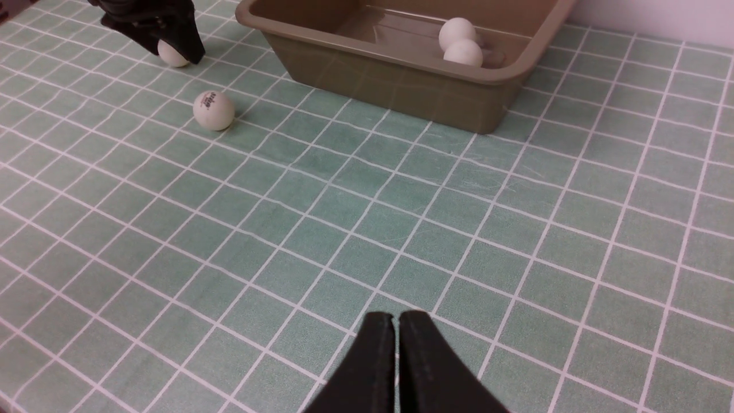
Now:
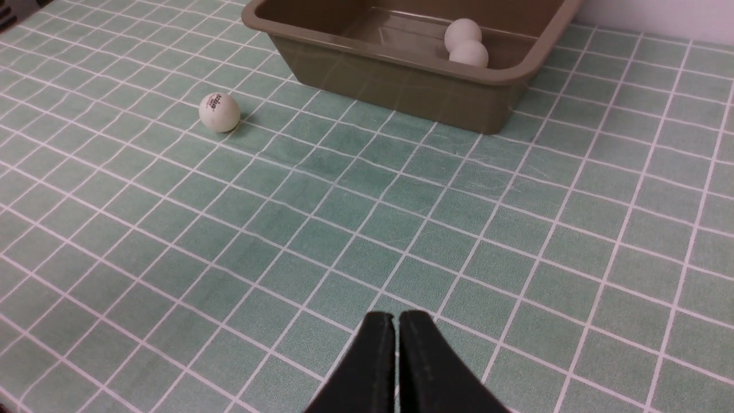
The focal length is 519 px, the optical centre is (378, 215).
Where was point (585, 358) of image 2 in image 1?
[579, 358]
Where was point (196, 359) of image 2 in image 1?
[191, 358]
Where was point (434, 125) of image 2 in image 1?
[429, 124]
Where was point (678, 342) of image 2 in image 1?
[671, 341]
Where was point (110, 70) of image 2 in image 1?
[103, 67]
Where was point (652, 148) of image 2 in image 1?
[646, 149]
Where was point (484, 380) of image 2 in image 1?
[479, 379]
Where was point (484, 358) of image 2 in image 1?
[479, 357]
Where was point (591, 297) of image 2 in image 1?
[585, 296]
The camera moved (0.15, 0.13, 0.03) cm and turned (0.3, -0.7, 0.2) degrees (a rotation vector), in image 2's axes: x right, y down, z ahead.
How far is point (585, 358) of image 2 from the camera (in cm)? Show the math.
Match in image 1: (579, 358)
Lens distortion: small
Without the rotation = (579, 358) rotated by (-0.3, 0.7, -0.2) degrees = (587, 361)
Parallax in y = 361 − 358 = 3 px, too small to triangulate
Depth ≈ 35.5 cm
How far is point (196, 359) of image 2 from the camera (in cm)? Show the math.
Match in image 1: (191, 358)
Lens distortion: small
Without the rotation = (191, 358) rotated by (-0.3, 0.7, -0.2) degrees = (198, 361)
Parallax in x = 198 − 196 = 2 px, too small to triangulate
Depth ≈ 39.5 cm
